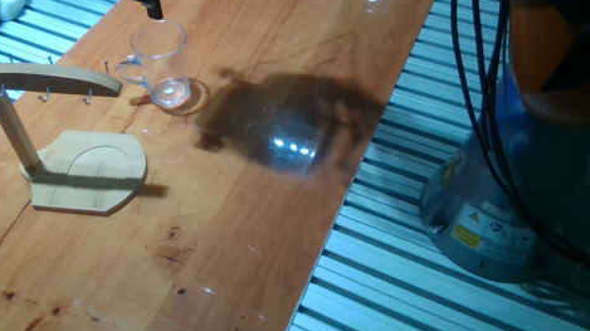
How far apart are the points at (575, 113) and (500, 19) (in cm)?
10.4
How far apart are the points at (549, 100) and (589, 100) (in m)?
0.030
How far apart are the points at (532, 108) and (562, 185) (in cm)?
17.1
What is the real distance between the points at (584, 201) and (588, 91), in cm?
23.2
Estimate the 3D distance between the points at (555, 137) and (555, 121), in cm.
2.3
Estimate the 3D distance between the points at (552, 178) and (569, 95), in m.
0.185
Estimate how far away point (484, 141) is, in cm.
67.6
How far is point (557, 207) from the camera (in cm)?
64.9
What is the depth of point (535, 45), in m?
0.487
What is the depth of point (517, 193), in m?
0.653
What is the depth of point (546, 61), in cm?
48.4
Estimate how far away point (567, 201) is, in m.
0.644
